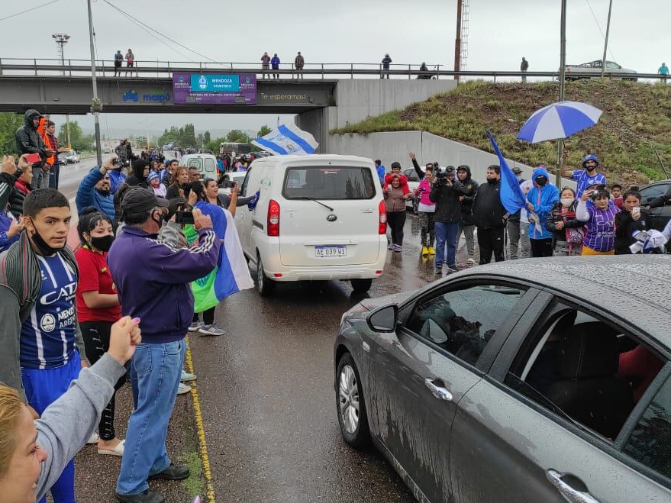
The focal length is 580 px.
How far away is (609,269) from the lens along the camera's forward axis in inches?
104

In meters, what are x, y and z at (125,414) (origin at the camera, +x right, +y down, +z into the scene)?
(-1.71, 1.33, 4.62)

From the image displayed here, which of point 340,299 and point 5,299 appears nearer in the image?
point 5,299

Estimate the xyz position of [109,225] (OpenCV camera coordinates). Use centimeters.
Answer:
(-154, -18, 386)

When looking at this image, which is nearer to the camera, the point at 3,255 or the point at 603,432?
the point at 603,432

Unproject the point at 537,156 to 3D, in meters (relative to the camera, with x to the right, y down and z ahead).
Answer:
(8.32, -3.92, 24.21)

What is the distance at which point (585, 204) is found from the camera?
7968 millimetres

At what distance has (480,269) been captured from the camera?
10.2 feet

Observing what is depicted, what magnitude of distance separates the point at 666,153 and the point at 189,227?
2535cm

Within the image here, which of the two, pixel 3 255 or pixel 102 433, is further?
pixel 102 433

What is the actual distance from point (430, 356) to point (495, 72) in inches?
1441

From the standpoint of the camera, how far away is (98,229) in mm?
3790

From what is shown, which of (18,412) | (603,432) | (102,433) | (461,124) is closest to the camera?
(18,412)

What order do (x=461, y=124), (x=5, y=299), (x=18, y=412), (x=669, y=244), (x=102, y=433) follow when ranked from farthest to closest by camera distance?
(x=461, y=124) > (x=669, y=244) > (x=102, y=433) > (x=5, y=299) > (x=18, y=412)

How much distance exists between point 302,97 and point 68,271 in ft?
119

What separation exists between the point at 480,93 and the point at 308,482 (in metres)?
34.3

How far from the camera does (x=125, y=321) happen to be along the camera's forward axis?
194 cm

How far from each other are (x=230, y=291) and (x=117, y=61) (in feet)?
110

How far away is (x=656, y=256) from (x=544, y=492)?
152 cm

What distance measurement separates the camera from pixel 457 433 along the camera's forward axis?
102 inches

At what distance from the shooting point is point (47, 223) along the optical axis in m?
2.77

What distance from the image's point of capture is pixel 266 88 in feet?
120

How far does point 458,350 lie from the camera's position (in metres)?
2.96
